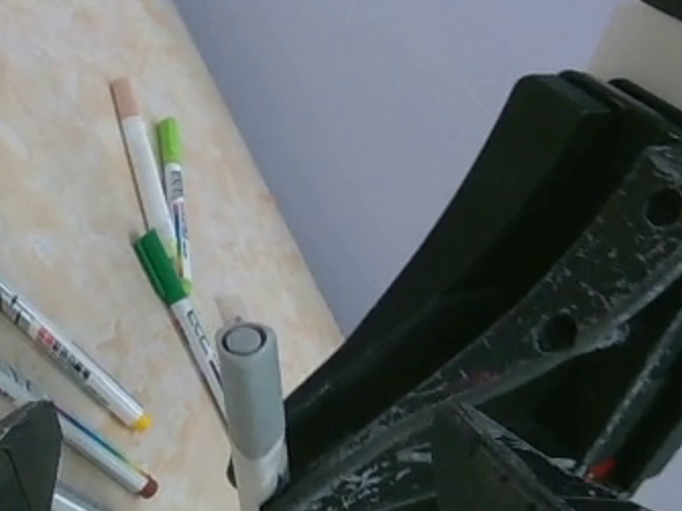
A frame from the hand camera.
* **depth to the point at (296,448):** 0.189 m.
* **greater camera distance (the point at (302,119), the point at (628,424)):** The point at (302,119).
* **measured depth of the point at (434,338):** 0.195 m.
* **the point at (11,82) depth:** 0.386 m.
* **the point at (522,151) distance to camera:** 0.193 m.
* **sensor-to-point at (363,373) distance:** 0.193 m.
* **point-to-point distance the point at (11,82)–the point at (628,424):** 0.325 m.
